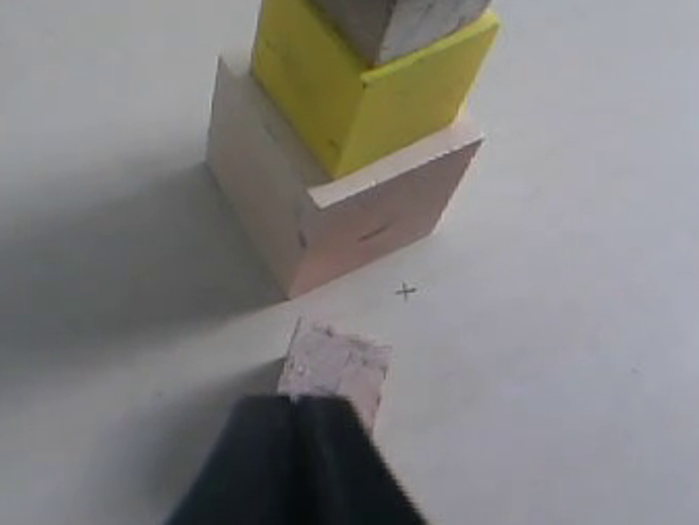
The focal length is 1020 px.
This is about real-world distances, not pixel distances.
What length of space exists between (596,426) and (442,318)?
7.8 centimetres

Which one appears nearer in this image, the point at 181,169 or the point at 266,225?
the point at 266,225

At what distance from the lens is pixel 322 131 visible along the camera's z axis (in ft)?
1.214

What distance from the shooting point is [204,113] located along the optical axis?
482 mm

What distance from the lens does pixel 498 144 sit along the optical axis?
1.662 ft

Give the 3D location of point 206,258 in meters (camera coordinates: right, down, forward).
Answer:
(-0.063, -0.002, 0.446)

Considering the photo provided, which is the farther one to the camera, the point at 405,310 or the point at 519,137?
the point at 519,137

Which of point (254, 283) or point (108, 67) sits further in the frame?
point (108, 67)

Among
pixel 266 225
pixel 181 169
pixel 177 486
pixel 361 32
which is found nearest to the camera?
pixel 361 32

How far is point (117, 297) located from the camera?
0.429m

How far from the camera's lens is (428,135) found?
1.311ft

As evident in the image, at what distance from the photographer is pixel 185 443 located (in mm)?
407

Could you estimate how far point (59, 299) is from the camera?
424 mm

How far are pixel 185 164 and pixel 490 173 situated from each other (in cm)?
14.7

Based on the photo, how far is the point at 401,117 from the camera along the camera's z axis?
14.55 inches

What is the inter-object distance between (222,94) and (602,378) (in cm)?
20.5

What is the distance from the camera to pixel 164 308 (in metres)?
0.432

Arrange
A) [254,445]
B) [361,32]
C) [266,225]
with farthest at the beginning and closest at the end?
1. [266,225]
2. [361,32]
3. [254,445]

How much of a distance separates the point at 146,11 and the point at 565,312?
25.1cm

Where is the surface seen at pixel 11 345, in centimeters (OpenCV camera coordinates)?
(-13.7, 3.4, 41.1)

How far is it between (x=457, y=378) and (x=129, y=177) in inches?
6.72

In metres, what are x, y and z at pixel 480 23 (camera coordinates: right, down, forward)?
(0.045, -0.082, 0.351)

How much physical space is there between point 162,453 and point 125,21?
0.721 feet
